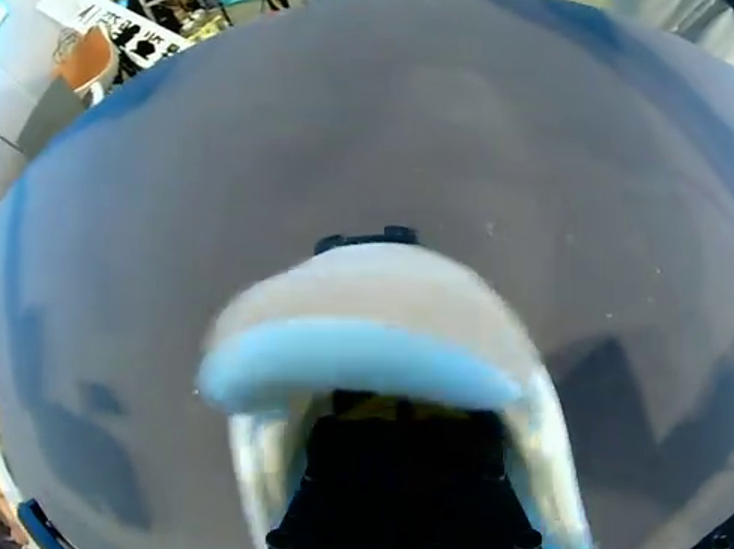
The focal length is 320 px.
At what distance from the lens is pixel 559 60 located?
165 mm

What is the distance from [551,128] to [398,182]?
0.104 m

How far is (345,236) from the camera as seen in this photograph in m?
0.162

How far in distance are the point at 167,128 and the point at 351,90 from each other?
157 millimetres

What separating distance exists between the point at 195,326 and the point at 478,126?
202 millimetres

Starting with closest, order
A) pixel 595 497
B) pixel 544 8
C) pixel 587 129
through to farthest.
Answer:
pixel 595 497, pixel 587 129, pixel 544 8

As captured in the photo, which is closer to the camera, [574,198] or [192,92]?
[574,198]

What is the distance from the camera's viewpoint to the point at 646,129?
146 millimetres

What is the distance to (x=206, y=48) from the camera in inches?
8.59

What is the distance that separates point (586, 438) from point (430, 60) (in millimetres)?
253

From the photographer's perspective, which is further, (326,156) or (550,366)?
(326,156)

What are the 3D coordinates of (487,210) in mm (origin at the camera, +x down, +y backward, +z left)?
(-33, -153, -62)

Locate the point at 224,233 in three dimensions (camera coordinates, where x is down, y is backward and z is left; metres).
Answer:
(-0.023, -0.174, 0.085)

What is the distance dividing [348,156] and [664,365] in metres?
0.227

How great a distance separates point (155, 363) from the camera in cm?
16.7

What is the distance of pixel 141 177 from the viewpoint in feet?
0.646

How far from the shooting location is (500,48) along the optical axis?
0.173 meters

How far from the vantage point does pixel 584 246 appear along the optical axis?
0.465 feet

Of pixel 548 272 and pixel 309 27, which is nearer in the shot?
pixel 548 272

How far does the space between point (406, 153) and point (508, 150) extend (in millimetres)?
59

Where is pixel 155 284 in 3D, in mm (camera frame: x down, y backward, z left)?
(8, -177, 141)

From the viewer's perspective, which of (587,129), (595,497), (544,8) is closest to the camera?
(595,497)

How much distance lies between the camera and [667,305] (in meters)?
0.126
